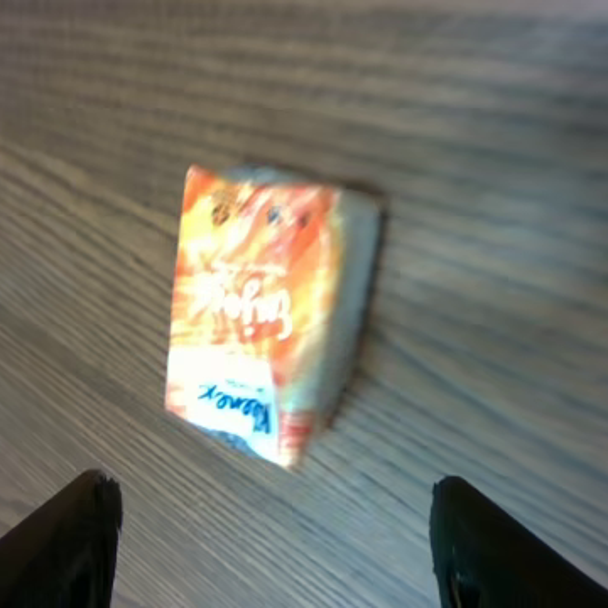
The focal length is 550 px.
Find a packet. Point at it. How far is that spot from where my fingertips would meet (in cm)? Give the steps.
Where the fingertips would meet: at (286, 503), depth ≈ 9.5 cm
Packet: at (279, 233), depth ≈ 13.9 cm
Ahead = object depth − fingertip depth = 13.9 − 9.5 = 4.4 cm
Right of the fingertips ≈ -0.2 cm
Down from the fingertips ≈ -5.2 cm
Distance = √(ahead² + right² + down²) = √(4.4² + (-0.2)² + (-5.2)²) = 6.8 cm
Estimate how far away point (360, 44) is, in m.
0.145
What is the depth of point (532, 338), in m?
0.137
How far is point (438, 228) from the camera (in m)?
0.144
